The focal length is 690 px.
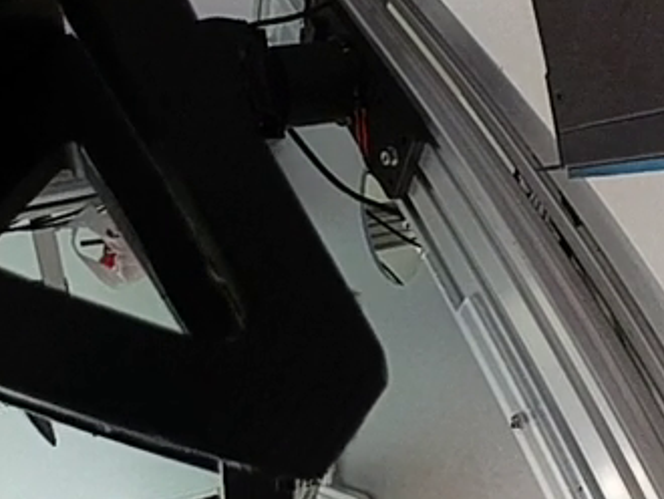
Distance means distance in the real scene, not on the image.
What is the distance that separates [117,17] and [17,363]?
0.03 m

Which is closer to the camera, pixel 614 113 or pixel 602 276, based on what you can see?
pixel 614 113

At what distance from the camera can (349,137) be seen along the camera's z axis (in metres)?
0.57

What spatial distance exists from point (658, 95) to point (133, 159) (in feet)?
0.63

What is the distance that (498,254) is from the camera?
1.297 feet

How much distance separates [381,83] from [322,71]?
0.04 metres

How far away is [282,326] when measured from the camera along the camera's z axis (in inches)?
2.59

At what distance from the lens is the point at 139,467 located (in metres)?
2.14

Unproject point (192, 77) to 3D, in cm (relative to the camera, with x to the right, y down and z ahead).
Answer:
(-1.3, -1.7, 6.4)

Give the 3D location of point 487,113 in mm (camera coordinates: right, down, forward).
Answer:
(92, -79, 395)

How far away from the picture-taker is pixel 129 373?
2.33 inches

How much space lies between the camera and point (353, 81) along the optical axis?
19.57 inches

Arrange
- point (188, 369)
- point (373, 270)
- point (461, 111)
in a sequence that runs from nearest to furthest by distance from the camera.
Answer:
point (188, 369) < point (461, 111) < point (373, 270)

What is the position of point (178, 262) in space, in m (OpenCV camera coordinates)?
(-0.023, 0.002, 0.102)

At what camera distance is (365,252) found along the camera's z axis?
1.900 feet

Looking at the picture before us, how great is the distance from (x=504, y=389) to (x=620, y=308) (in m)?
0.11

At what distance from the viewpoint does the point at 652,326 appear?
0.986ft

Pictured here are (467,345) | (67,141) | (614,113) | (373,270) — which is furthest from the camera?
(373,270)

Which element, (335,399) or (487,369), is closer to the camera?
(335,399)

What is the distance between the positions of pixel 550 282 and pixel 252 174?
31.8cm

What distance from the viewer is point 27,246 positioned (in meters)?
0.80

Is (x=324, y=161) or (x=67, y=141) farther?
(x=324, y=161)
